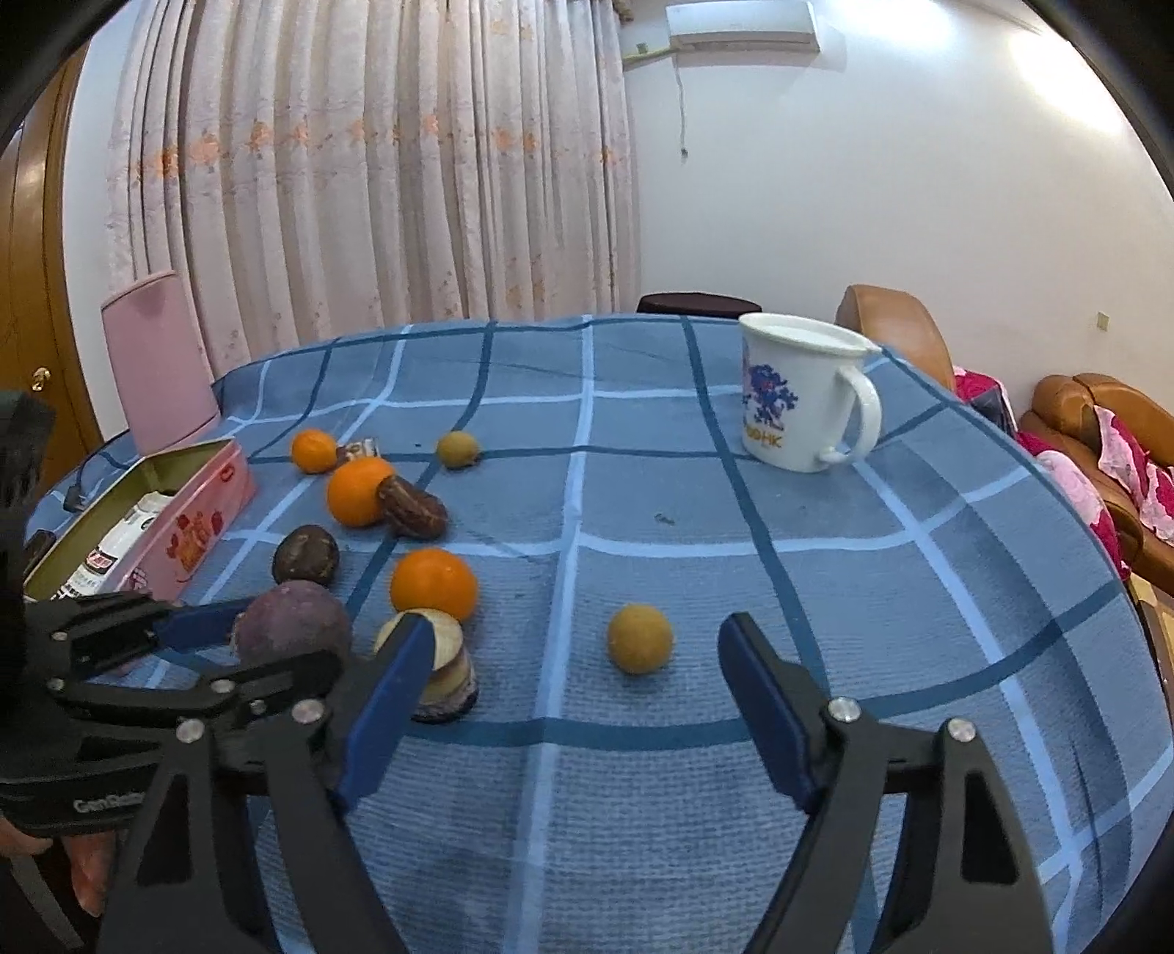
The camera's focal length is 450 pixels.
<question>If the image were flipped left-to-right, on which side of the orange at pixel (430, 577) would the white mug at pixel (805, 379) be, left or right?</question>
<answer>Left.</answer>
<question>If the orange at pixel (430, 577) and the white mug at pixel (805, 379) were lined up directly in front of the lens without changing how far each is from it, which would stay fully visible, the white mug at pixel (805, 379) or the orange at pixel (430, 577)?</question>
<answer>The orange.</answer>
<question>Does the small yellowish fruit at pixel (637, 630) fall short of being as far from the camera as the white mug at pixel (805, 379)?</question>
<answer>Yes.</answer>
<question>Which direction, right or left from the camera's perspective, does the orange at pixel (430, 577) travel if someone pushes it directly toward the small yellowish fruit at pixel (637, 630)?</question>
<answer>Right.</answer>
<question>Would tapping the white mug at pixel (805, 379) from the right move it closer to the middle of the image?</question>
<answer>Yes.</answer>
